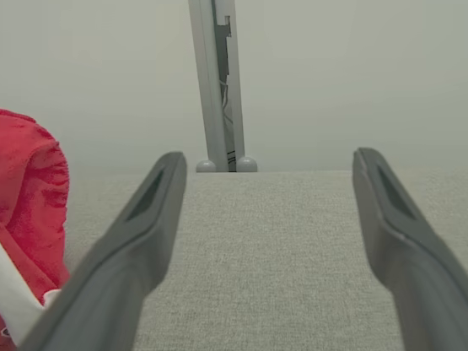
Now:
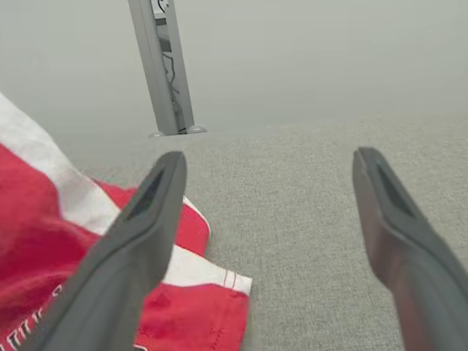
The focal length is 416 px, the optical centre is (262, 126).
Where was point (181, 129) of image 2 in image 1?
[232, 166]
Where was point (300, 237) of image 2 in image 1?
[375, 319]
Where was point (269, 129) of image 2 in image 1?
[331, 177]
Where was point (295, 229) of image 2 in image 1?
[369, 309]
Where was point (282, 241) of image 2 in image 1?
[355, 322]
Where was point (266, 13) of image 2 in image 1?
[328, 48]
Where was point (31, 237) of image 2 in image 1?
hidden
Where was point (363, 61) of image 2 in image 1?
[427, 104]
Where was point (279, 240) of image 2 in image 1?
[351, 320]
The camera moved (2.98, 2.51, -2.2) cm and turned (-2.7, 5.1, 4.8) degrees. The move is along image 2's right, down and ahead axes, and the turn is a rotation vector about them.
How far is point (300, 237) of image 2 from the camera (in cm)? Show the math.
In image 1: (375, 319)
Lens distortion: small
Without the rotation = (375, 319) rotated by (2.7, -5.1, -4.8) degrees = (348, 284)
Shift in x = 348 - 300 = 48 px
Pixels from centre = 348 - 262 = 86 px
Depth = (focal length * move right - pixels from centre * move ahead) / shift = (416 * 2.98 - 86 * (-2.2)) / 48 = (1239.68 - (-189.2)) / 48 = 1428.88 / 48 = 29.8 cm
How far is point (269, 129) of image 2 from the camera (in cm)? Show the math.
In image 1: (331, 177)
Lens distortion: small
Without the rotation = (331, 177) rotated by (2.7, -5.1, -4.8) degrees = (296, 152)
Shift in x = 296 - 269 = 27 px
Pixels from centre = 296 - 262 = 34 px
Depth = (focal length * move right - pixels from centre * move ahead) / shift = (416 * 2.98 - 34 * (-2.2)) / 27 = (1239.68 - (-74.8)) / 27 = 1314.48 / 27 = 48.7 cm
